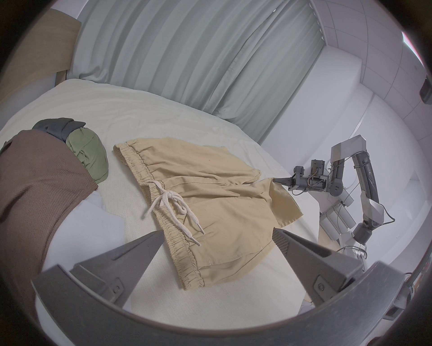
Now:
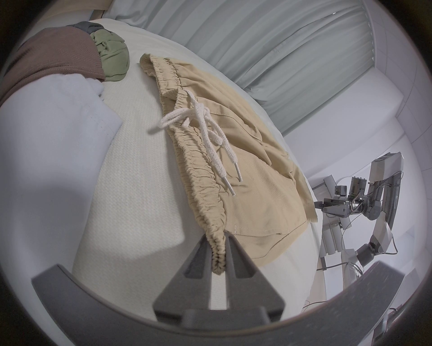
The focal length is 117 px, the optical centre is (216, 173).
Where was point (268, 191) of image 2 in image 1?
[235, 223]
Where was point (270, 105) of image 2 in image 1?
[241, 119]
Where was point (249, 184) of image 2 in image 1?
[216, 227]
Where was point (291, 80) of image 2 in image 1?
[252, 91]
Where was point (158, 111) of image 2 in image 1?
[141, 197]
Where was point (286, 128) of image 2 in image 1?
[262, 134]
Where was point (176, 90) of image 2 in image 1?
[147, 184]
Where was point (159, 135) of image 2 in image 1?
[148, 217]
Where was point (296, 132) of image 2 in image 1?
[272, 134]
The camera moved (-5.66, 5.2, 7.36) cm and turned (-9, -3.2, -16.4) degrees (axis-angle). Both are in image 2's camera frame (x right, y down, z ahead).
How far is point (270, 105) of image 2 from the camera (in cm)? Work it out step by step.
Same point in image 1: (241, 119)
Lens distortion: too large to triangulate
Depth ≈ 135.9 cm
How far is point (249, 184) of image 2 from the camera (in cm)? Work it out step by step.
Same point in image 1: (216, 227)
Lens distortion: small
Corrected for the turn = (216, 227) rotated by (9, 3.2, 16.4) degrees = (210, 205)
Shift in x = 210 − 249 = -39 px
Pixels from centre = 210 − 216 = -6 px
Depth = (focal length × move right − pixels from centre × move ahead) / shift = (117 × (-5.66) − (-6) × 7.36) / (-39) = (-662.22 − (-44.16)) / (-39) = -618.06 / (-39) = 15.8 cm
